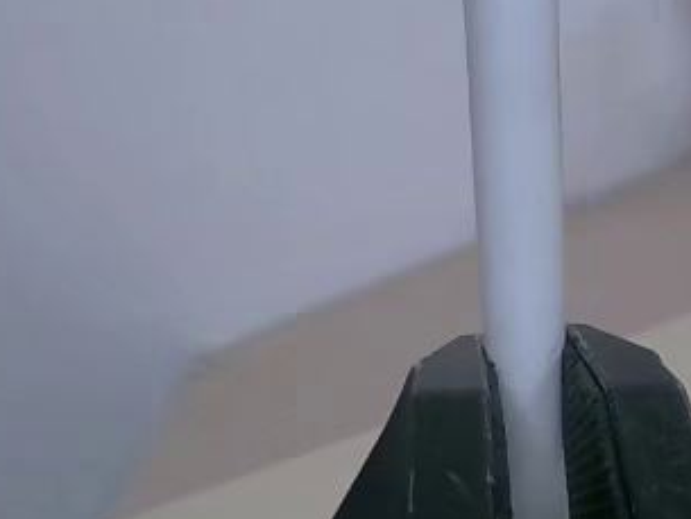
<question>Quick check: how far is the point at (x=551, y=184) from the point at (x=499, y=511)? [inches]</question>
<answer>1.5 in</answer>
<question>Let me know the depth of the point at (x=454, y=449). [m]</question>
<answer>0.070 m</answer>
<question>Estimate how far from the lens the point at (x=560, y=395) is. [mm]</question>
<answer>92 mm</answer>
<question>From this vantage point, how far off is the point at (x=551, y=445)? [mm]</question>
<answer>91 mm</answer>
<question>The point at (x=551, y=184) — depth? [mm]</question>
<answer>92 mm</answer>
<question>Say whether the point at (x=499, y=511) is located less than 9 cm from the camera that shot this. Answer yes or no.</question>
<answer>yes</answer>
